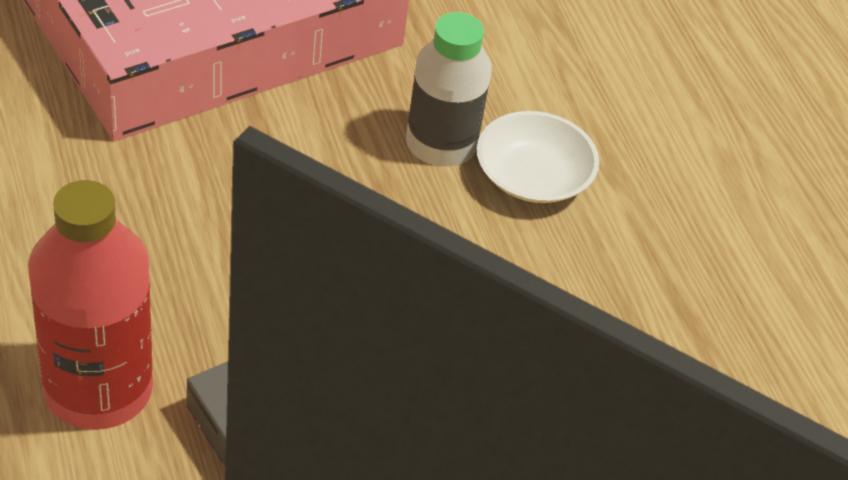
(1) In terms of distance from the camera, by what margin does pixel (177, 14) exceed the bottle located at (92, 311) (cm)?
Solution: Measured from the camera, pixel (177, 14) sits behind the bottle located at (92, 311) by 22.4 centimetres.
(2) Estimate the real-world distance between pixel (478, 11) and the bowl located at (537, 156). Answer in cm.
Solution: Between pixel (478, 11) and the bowl located at (537, 156), the distance is 14.8 centimetres.
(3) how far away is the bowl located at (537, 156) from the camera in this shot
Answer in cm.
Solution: The camera sees the bowl located at (537, 156) at a depth of 107.9 centimetres.
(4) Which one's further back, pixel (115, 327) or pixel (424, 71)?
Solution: In terms of distance to the camera, between pixel (115, 327) and pixel (424, 71) the larger belongs to pixel (424, 71).
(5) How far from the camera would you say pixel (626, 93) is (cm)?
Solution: From where the picture was taken, pixel (626, 93) is about 113.3 centimetres away.
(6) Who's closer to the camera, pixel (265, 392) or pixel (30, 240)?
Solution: Of pixel (265, 392) and pixel (30, 240), nearest the camera position is pixel (265, 392).
